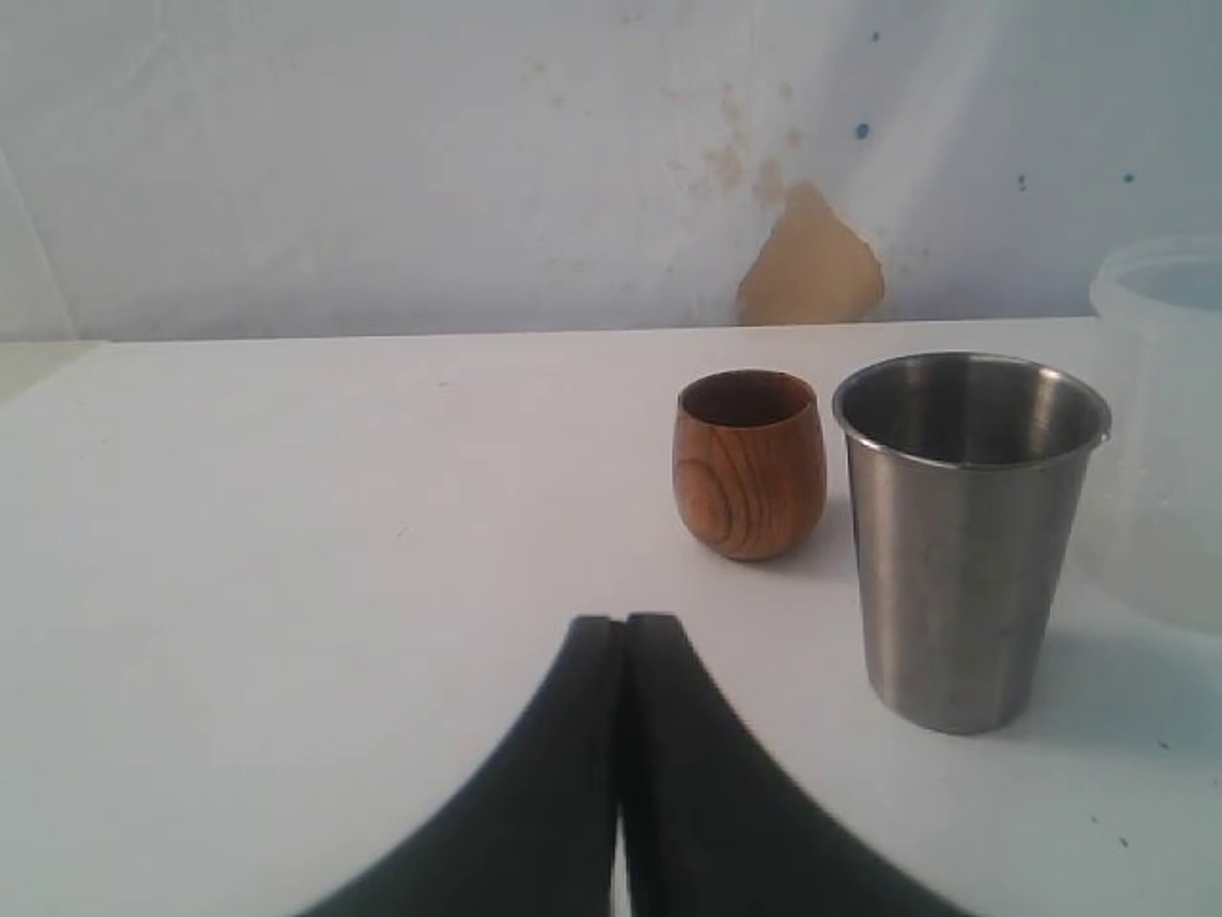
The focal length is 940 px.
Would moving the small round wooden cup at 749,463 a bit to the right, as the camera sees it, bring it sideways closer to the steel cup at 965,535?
yes
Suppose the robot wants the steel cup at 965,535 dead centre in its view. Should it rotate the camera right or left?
right
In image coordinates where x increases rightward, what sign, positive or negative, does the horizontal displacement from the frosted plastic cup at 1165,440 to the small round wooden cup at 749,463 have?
negative
